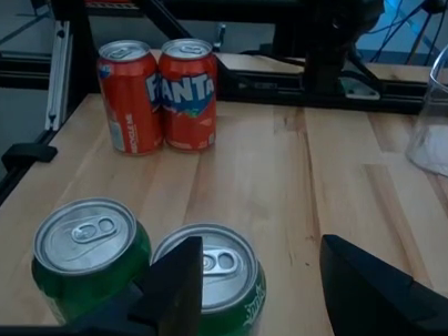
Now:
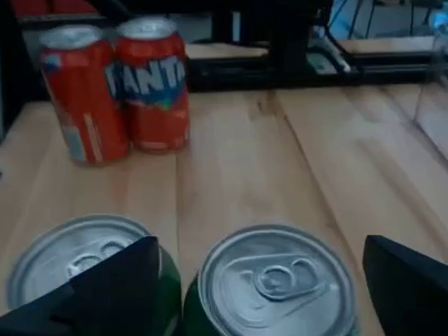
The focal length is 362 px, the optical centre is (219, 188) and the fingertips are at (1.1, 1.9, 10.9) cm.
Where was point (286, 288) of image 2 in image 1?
[209, 268]
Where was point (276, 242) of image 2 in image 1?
[214, 237]
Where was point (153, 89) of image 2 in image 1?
[184, 99]
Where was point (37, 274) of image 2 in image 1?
[54, 233]
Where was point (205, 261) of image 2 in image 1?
[163, 242]
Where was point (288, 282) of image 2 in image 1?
[214, 264]
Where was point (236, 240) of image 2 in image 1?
[189, 231]
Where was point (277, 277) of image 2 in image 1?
[207, 260]
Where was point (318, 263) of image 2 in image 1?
[238, 254]
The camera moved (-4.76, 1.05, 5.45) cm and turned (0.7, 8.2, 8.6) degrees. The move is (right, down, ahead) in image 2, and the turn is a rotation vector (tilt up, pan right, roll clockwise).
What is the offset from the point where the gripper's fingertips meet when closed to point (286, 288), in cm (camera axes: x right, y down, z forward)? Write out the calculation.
Match in image 1: (209, 268)
Lens distortion: small
With the camera's turn undone = (209, 268) rotated by (-0.7, -8.2, -8.6) degrees = (169, 278)
Disparity in x = 169 − 286 = -117 px
Pixels from centre = 169 − 219 = -50 px
Depth = (focal length × move right − pixels from centre × move ahead) / disparity = (362 × (-4.76) − (-50) × 5.45) / (-117) = (-1723.12 − (-272.5)) / (-117) = -1450.62 / (-117) = 12.4 cm
Right of the camera = (x − centre x) × depth / focal length = (286 − 219) × 12.4 / 362 = 2.3 cm
Down from the camera = (y − centre y) × depth / focal length = (288 − 188) × 12.4 / 362 = 3.4 cm
From the fingertips = (right, down, depth) − fingertips = (2.3, 3.4, 12.4) − (1.1, 1.9, 10.9) = (1.2, 1.5, 1.5) cm
Is that point where the fingertips would close? no
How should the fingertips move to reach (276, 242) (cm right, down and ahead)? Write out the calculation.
Match in image 1: (214, 237)
Lens distortion: small
With the camera's turn undone = (214, 237) rotated by (-0.7, -8.2, -8.6) degrees = (170, 246)
Disparity in x = 170 − 276 = -106 px
Pixels from centre = 170 − 219 = -49 px
Depth = (focal length × move right − pixels from centre × move ahead) / disparity = (362 × (-4.76) − (-49) × 5.45) / (-106) = (-1723.12 − (-267.05)) / (-106) = -1456.07 / (-106) = 13.7 cm
Right of the camera = (x − centre x) × depth / focal length = (276 − 219) × 13.7 / 362 = 2.2 cm
Down from the camera = (y − centre y) × depth / focal length = (242 − 188) × 13.7 / 362 = 2.0 cm
From the fingertips = (right, down, depth) − fingertips = (2.2, 2.0, 13.7) − (1.1, 1.9, 10.9) = (1.1, 0.1, 2.8) cm
Is that point where the fingertips would close? no
